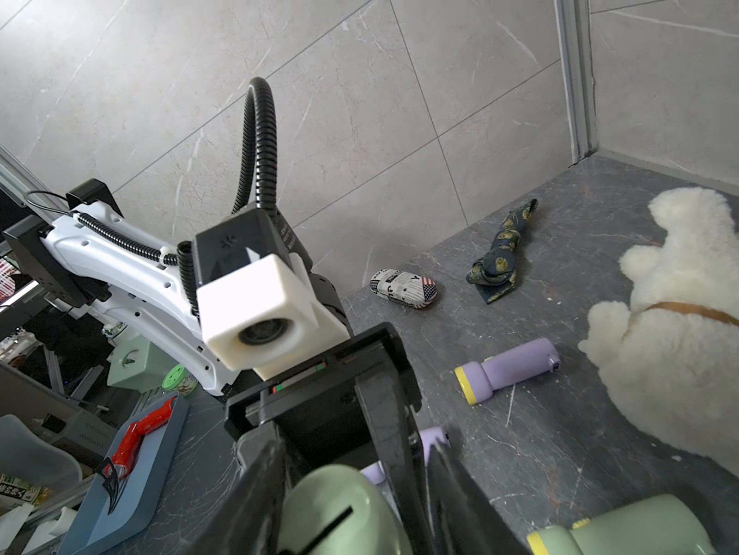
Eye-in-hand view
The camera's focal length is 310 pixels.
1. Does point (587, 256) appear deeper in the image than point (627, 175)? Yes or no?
No
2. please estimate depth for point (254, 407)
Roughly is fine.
166 mm.
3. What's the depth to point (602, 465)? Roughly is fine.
Depth: 309 mm.
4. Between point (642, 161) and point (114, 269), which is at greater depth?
I think point (642, 161).
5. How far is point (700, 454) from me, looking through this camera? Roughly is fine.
Estimated at 262 mm.
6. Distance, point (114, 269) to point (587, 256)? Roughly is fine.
Around 610 mm.
